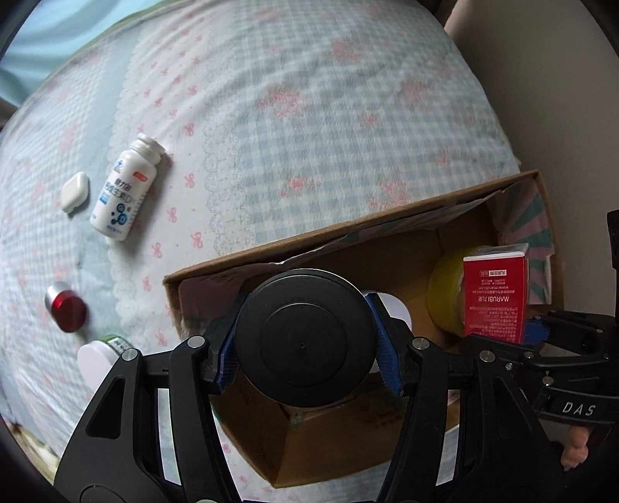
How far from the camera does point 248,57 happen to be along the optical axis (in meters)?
0.233

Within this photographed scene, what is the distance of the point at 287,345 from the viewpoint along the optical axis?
71 mm

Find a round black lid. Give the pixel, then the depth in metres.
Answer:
[306,336], 0.071 metres

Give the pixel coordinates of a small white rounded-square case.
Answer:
(75, 191)

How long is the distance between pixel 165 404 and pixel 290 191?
11.06 inches

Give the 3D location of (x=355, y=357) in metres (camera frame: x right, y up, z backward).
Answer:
(0.015, -0.040, -0.072)

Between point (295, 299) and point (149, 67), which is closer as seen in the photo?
point (295, 299)

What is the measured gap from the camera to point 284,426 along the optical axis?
0.556 ft

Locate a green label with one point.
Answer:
(103, 357)

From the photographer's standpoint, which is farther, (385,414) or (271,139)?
(271,139)

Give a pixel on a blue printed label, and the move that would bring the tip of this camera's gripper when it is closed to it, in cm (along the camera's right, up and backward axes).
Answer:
(125, 190), offset (-17.5, 8.0, -4.3)

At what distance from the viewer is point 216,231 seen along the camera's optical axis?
213mm

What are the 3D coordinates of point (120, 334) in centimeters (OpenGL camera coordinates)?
(-21.7, -11.1, -19.1)

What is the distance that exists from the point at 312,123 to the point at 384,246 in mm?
144

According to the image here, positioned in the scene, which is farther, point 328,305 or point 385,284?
point 385,284

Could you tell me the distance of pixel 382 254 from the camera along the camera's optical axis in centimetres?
21.7

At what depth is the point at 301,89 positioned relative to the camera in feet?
0.764

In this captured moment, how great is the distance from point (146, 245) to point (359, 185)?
0.744 ft

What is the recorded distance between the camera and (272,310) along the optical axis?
0.248 ft

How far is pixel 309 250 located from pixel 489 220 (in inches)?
9.35

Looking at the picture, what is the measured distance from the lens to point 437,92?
249 mm
